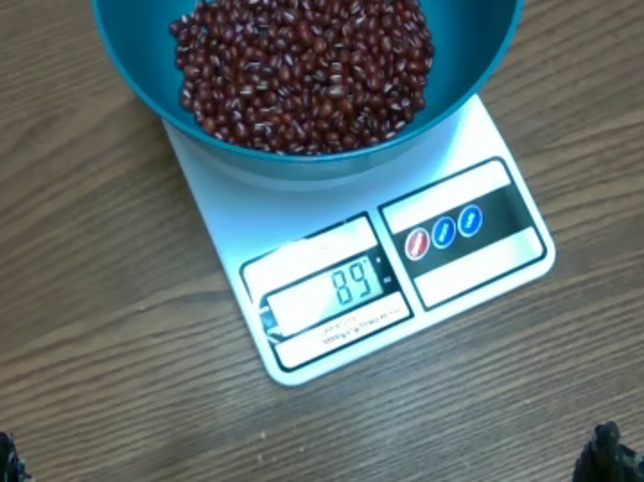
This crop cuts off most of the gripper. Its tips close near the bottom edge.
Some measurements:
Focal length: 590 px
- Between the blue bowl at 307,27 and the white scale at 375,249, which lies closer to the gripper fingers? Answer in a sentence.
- The white scale — that one's closer.
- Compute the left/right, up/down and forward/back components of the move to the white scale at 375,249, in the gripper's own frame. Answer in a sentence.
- The gripper should go 34 mm to the right, 46 mm down and 184 mm forward.
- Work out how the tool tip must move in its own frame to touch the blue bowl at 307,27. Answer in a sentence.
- The hand-frame displacement from the fingertips to the blue bowl at 307,27 is 1 mm to the right, 50 mm up and 224 mm forward.
